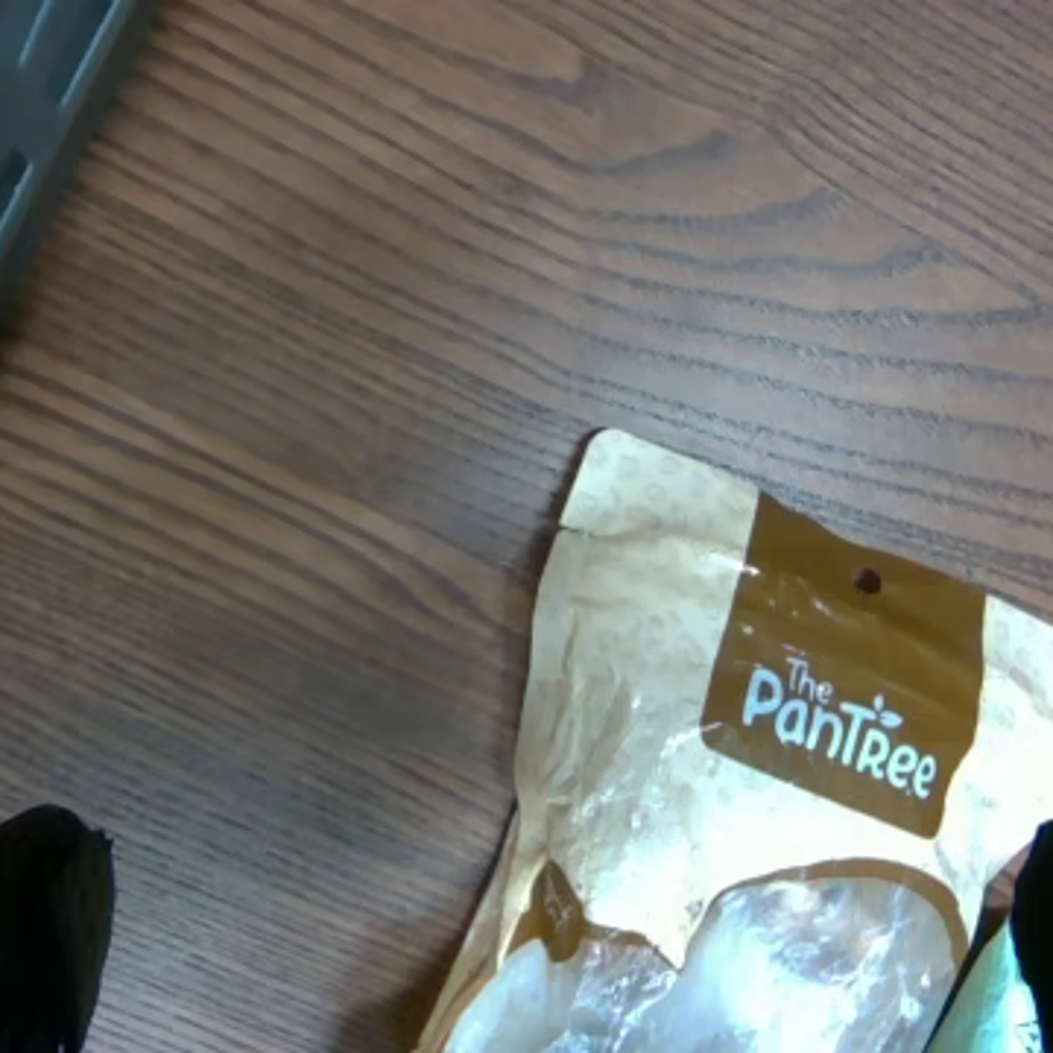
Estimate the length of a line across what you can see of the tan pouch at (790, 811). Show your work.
Actual size ≈ 12.4 cm
Edges: (520, 740), (998, 866)
Size in the image = sqrt((998 - 520)^2 + (866 - 740)^2) = 494 px
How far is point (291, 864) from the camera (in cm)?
23.8
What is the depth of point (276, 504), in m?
0.230
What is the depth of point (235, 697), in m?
0.233
